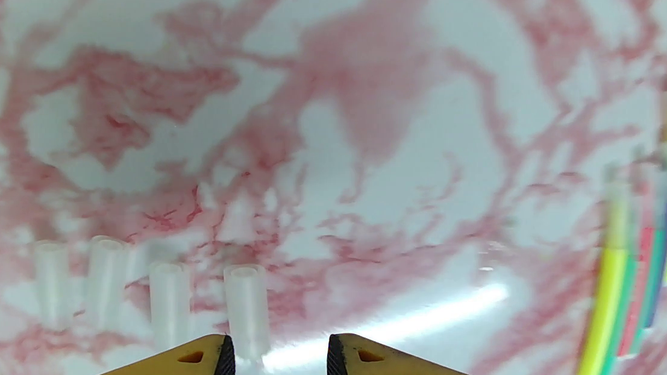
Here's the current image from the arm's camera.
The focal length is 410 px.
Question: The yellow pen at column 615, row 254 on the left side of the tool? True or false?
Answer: false

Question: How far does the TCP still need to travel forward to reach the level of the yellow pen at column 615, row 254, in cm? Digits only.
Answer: 4.0

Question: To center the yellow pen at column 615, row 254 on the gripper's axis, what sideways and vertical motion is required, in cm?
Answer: right 18.6 / down 3.5

